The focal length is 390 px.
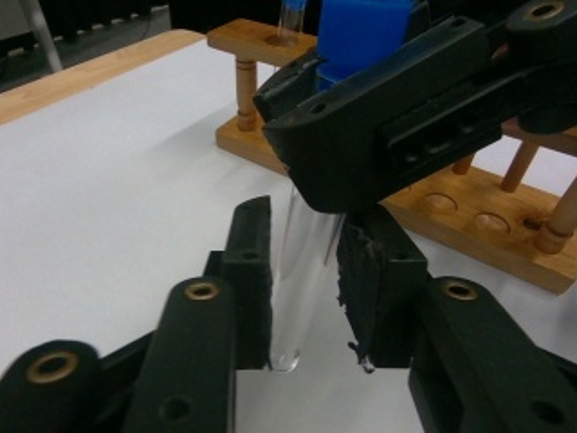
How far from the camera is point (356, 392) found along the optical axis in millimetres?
173

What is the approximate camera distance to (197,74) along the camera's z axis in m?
0.384

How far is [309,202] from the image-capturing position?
82mm

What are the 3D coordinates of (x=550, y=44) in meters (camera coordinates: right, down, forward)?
(0.038, -0.025, 0.059)

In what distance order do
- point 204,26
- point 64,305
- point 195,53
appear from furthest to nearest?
point 204,26 > point 195,53 > point 64,305

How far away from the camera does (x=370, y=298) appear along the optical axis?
8.0 centimetres

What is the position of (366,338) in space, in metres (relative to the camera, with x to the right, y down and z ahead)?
(0.016, 0.025, 0.082)

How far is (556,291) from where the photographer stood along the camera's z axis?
21.6 cm

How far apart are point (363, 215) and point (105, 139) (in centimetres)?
27.0

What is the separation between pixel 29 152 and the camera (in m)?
0.282

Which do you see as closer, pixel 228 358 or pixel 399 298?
pixel 228 358

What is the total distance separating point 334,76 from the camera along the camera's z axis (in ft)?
0.252

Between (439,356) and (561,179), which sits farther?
(561,179)

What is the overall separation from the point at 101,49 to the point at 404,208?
79.59 inches

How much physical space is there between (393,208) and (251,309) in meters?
0.182

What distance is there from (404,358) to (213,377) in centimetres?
4.6

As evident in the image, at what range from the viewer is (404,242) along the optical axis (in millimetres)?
80

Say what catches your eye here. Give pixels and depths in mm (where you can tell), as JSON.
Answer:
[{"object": "wooden rack", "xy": [473, 206], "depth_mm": 243}, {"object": "clear test tube", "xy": [300, 271]}]
